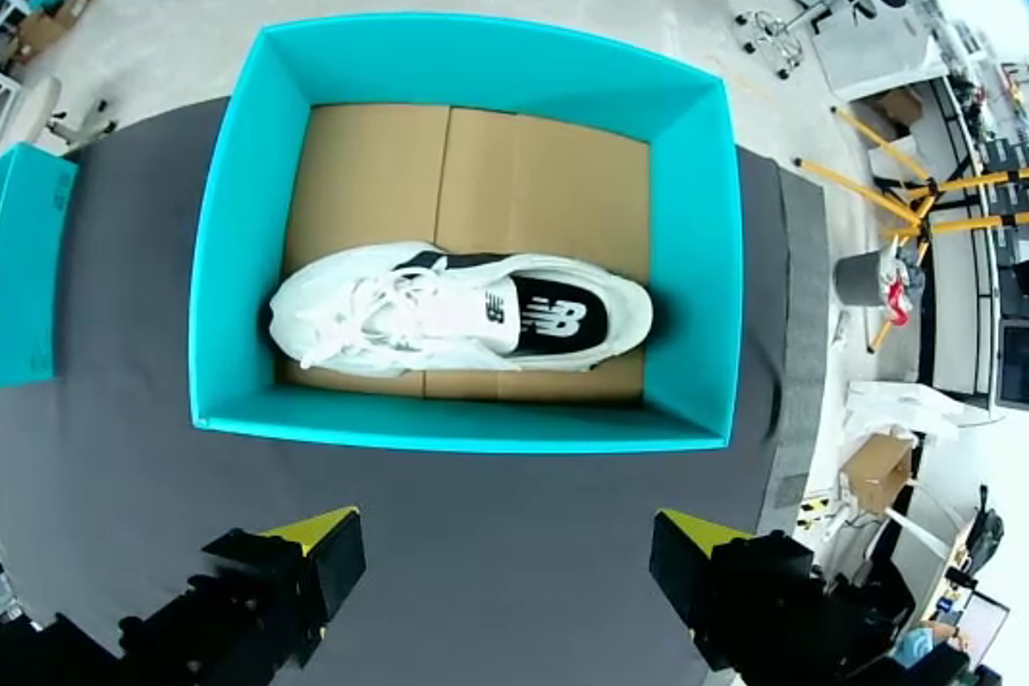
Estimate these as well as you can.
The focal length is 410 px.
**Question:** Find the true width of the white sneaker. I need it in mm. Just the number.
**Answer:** 79

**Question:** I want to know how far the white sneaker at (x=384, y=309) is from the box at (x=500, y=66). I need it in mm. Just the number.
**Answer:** 219

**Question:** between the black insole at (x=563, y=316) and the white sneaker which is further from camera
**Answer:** black insole

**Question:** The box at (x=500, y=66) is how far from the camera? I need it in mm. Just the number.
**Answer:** 263

